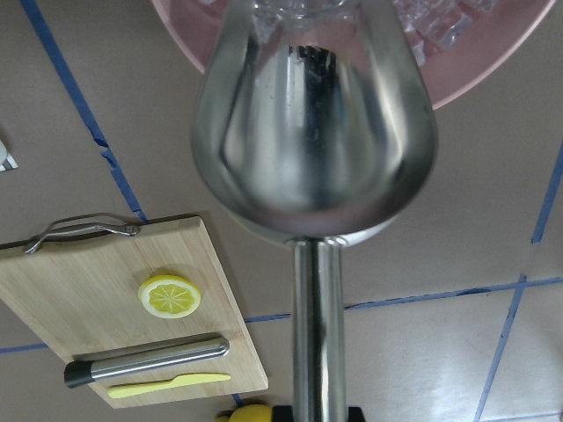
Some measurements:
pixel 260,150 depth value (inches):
4.8
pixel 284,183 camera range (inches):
4.7
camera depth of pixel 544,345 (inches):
22.7
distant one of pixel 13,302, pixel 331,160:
pixel 13,302
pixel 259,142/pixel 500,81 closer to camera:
pixel 259,142
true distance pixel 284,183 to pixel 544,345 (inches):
24.5
